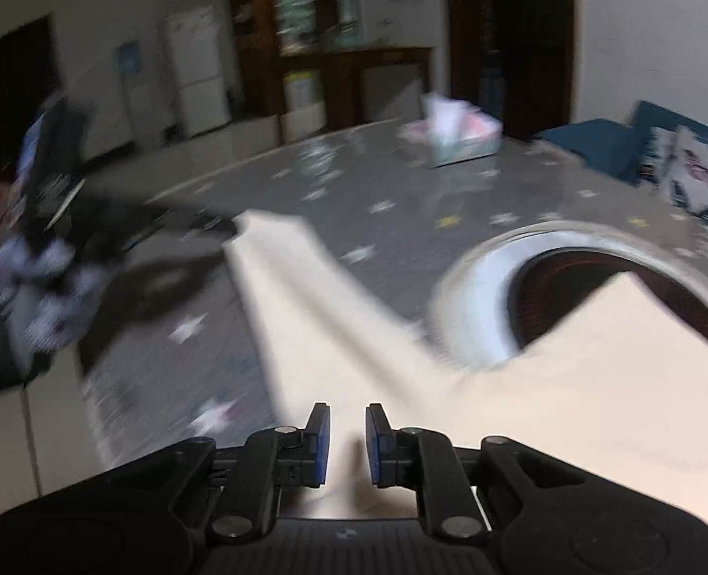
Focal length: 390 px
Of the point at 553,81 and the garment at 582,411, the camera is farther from the point at 553,81.
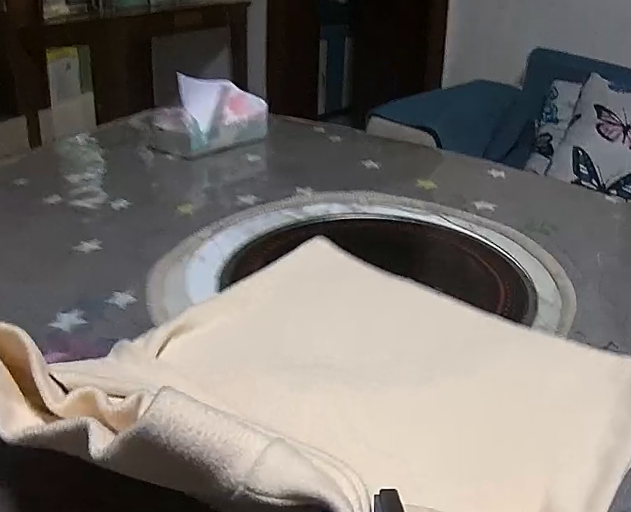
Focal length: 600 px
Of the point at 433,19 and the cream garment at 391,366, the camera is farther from the point at 433,19.
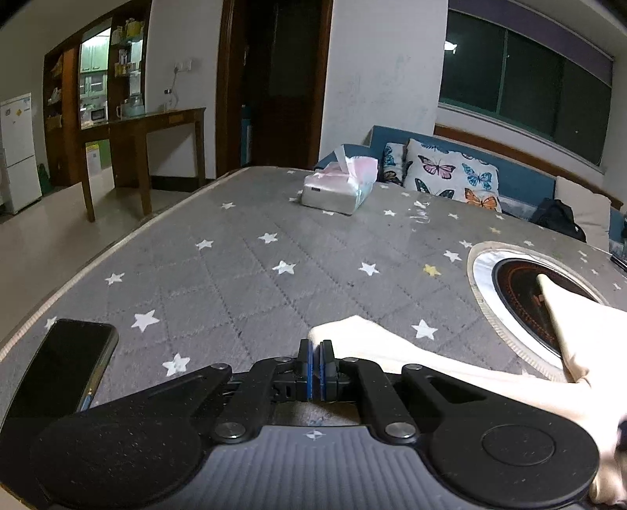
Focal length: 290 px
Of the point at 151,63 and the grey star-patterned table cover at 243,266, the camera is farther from the point at 151,63.
